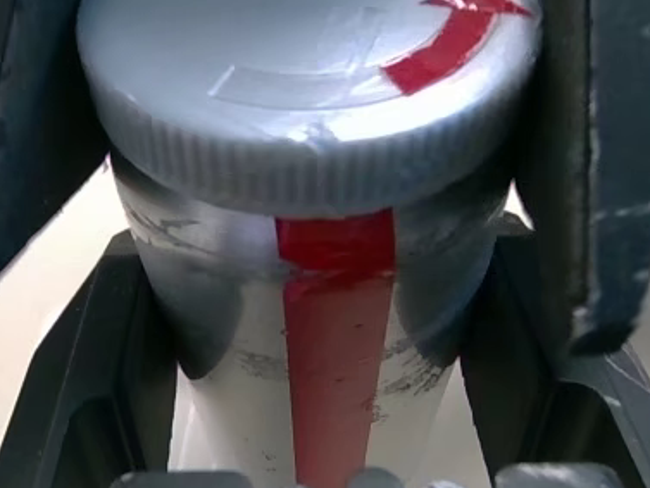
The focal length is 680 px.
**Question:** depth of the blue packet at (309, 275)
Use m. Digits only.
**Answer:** blue packet not found

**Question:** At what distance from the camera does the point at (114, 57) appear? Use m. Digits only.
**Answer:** 0.068

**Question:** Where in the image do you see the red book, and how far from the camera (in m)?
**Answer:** not in frame

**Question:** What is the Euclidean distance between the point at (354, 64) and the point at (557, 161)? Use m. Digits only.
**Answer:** 0.022

